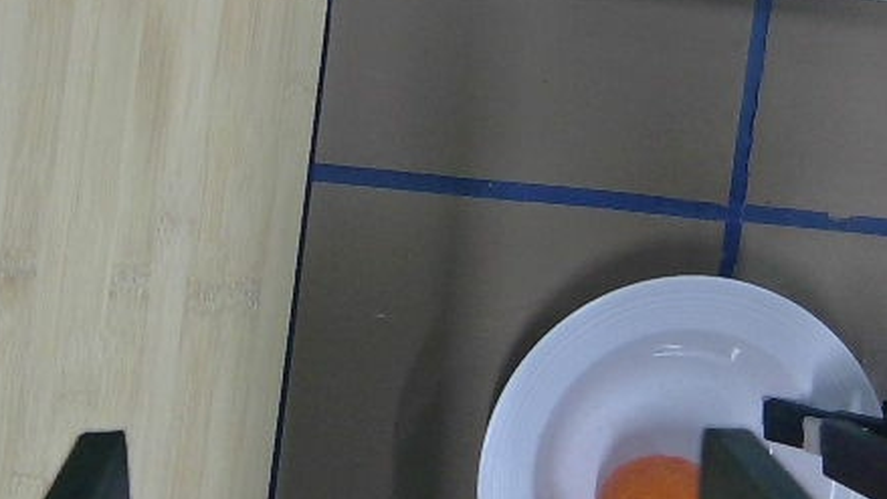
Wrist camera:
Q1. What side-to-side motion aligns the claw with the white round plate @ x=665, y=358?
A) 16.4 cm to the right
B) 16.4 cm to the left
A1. A) 16.4 cm to the right

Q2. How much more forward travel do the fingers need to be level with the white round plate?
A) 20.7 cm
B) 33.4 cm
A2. B) 33.4 cm

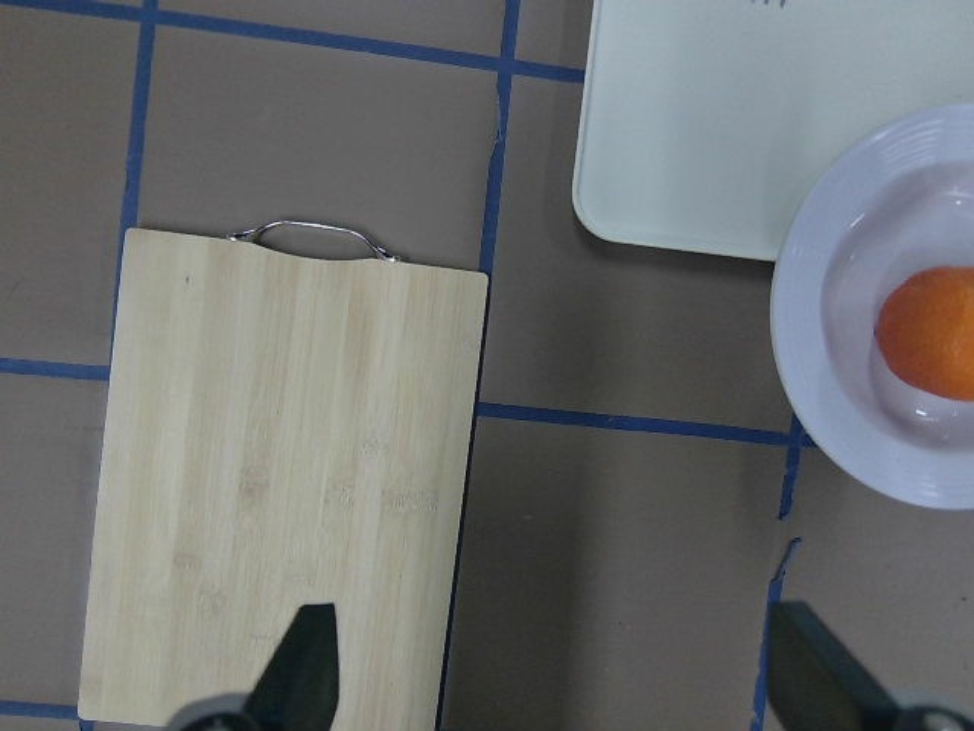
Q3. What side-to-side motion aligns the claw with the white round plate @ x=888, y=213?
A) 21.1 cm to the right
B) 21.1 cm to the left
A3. A) 21.1 cm to the right

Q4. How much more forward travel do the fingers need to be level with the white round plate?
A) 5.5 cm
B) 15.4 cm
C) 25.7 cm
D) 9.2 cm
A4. C) 25.7 cm

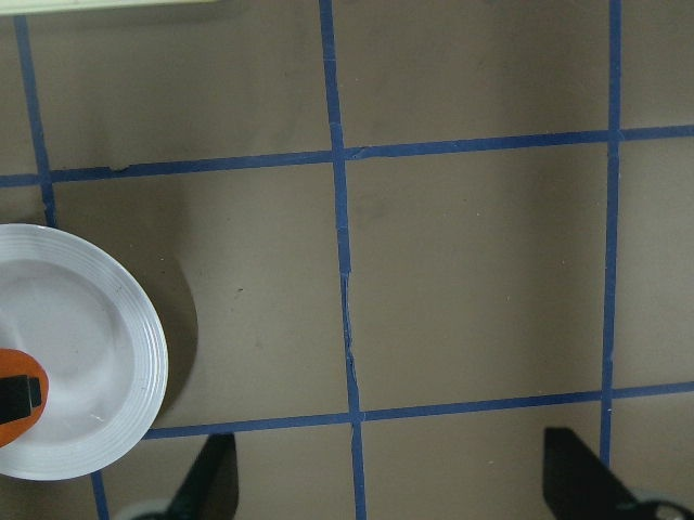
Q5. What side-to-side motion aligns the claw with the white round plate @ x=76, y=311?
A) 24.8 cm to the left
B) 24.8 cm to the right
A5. A) 24.8 cm to the left

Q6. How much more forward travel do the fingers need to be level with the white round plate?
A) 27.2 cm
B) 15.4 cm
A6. A) 27.2 cm

